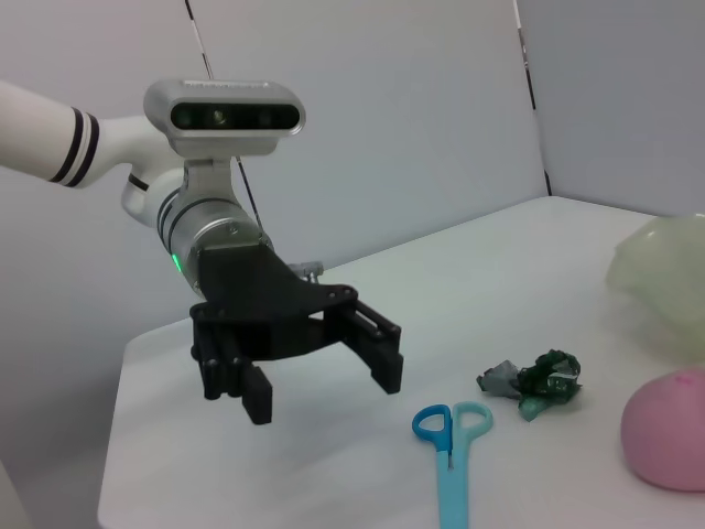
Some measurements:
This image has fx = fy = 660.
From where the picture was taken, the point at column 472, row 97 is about 89.7 centimeters away.
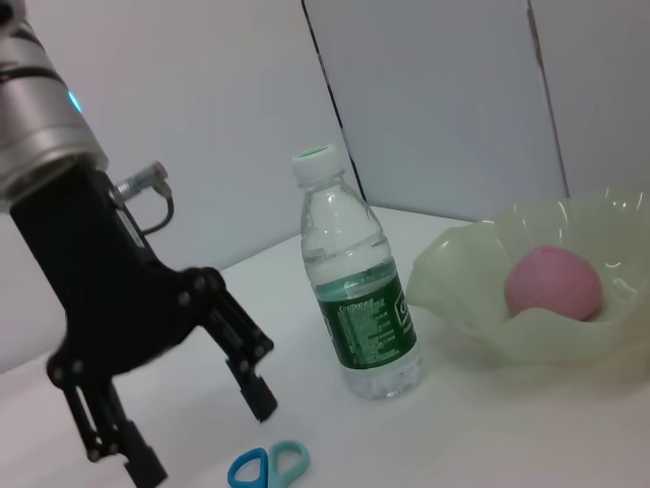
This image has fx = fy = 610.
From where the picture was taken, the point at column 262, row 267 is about 81.3 centimeters away.
